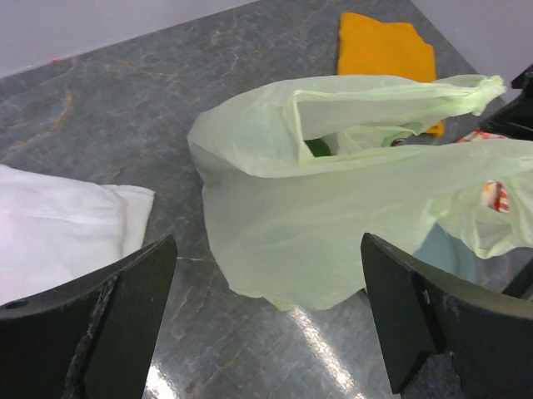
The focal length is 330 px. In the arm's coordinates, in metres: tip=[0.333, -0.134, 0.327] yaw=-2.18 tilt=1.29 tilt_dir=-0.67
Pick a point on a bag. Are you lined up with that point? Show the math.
Bag: at (289, 212)
Where the gripper would land, going straight down: (227, 306)
Gap right in the picture ≈ 0.038 m
Gap up in the picture ≈ 0.058 m
Picture right, in the arm's axes = (cos(yaw), sin(yaw)) = (cos(-2.18), sin(-2.18)) = (-0.572, -0.820)
Picture up, in the arm's axes = (-sin(yaw), cos(yaw)) = (0.820, -0.572)
Move = gap right × picture right + gap up × picture up = 0.038 × (-0.572, -0.820) + 0.058 × (0.820, -0.572) = (0.026, -0.064) m
Goal = tip + move = (0.333, -0.134) + (0.026, -0.064) = (0.359, -0.198) m
Distance to move = √(0.026² + (-0.064)²) = 0.069 m
Lined up (within 0.02 m)? 0.069 ≥ 0.02, so no
